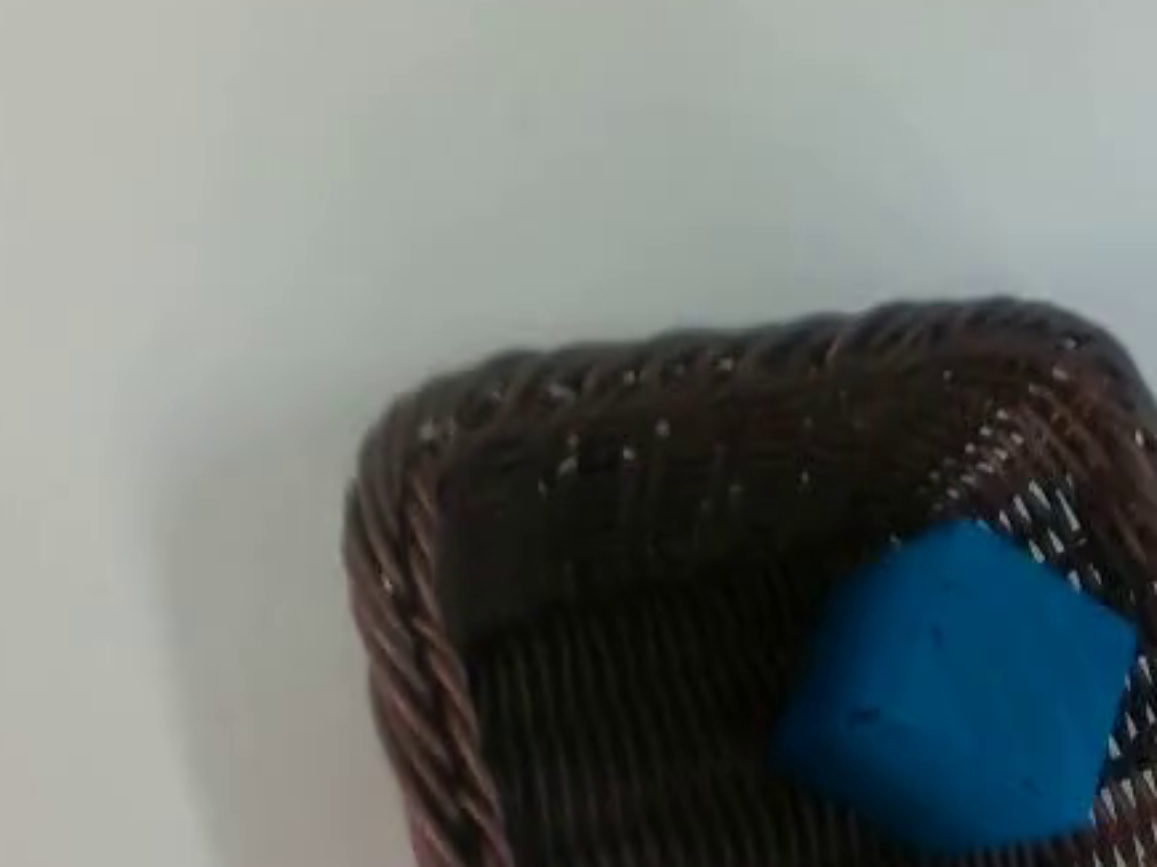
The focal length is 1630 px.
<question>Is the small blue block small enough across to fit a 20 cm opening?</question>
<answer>yes</answer>
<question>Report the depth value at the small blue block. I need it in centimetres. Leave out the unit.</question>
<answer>32.5</answer>
